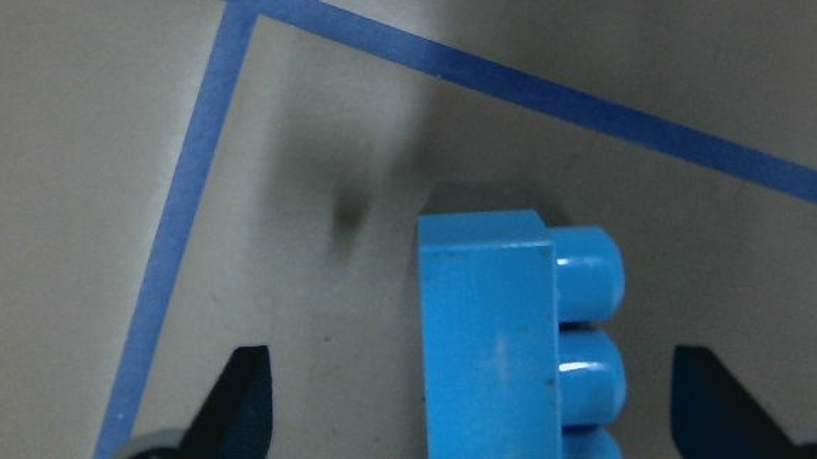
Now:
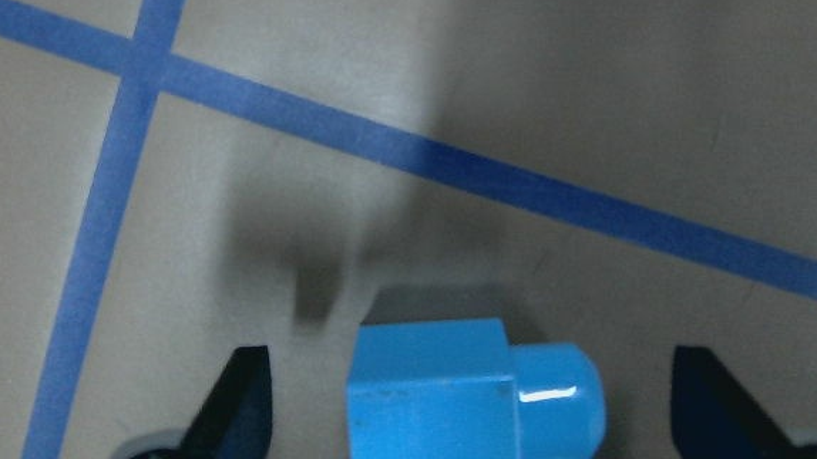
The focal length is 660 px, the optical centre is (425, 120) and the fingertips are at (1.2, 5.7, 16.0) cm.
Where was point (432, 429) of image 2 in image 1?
[487, 285]
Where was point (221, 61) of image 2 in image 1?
out of view
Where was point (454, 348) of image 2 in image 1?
[502, 227]
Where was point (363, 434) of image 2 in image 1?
[433, 287]
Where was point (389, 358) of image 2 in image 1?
[450, 232]
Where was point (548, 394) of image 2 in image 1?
[579, 261]
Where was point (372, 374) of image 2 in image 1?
[438, 242]
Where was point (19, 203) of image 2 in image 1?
[136, 111]
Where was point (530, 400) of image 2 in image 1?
[564, 265]
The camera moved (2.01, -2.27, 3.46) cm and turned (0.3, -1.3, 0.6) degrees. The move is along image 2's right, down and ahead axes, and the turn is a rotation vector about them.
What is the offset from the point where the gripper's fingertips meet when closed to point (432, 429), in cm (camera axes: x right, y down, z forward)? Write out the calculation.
Same point in image 1: (487, 285)
Lens distortion: small
Without the rotation = (487, 285) rotated by (-0.3, 1.3, -0.6) degrees = (504, 288)
Disparity in y = 288 - 429 = -141 px
Pixels from centre = 288 - 120 = 168 px
Depth = (focal length · move down - pixels from centre · move ahead) / disparity = (660 · (-2.27) - 168 · 3.46) / (-141) = (-1498.2 - 581.28) / (-141) = -2079.48 / (-141) = 14.7 cm
Right of the camera = (x - centre x) · depth / focal length = (432 - 425) · 14.7 / 660 = 0.2 cm
Down from the camera = (y - centre y) · depth / focal length = (429 - 120) · 14.7 / 660 = 6.9 cm
Offset = (right, down, depth) - fingertips = (0.2, 6.9, 14.7) - (1.2, 5.7, 16.0) = (-1.0, 1.2, -1.3) cm
Would closing now pinch that exact spot? maybe
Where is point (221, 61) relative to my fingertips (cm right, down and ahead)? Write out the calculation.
Same point in image 1: out of view, so can't triangulate
Estimated depth ≈ 16.2 cm
Right of the camera = (x - centre x) · depth / focal length = (221 - 425) · 16.2 / 660 = -5.0 cm
Down from the camera = (y - centre y) · depth / focal length = (61 - 120) · 16.2 / 660 = -1.4 cm
Offset = (right, down, depth) - fingertips = (-5.0, -1.4, 16.2) - (1.2, 5.7, 16.0) = (-6.2, -7.1, 0.2) cm
Would closing now pinch that exact spot? no
